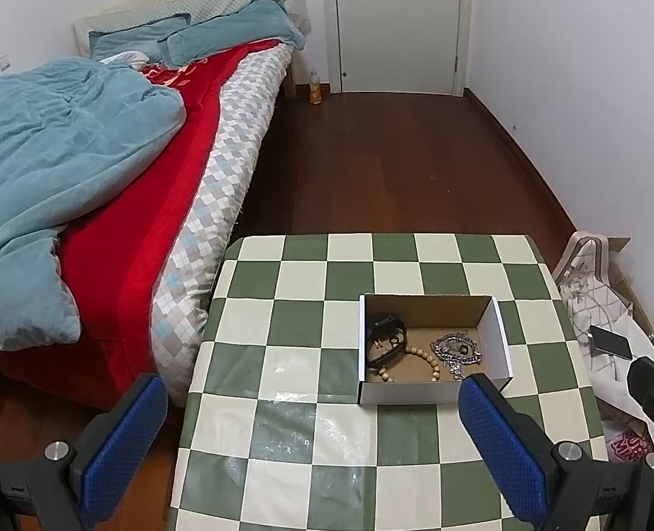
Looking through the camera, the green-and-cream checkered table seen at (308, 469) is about 36.1 centimetres away.
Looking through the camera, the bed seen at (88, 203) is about 58.5 centimetres away.
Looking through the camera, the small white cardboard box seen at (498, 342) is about 39.9 centimetres away.
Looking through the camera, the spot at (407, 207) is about 136.9 centimetres away.
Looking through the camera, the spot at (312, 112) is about 203.1 centimetres away.
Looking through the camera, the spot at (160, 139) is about 75.9 centimetres away.
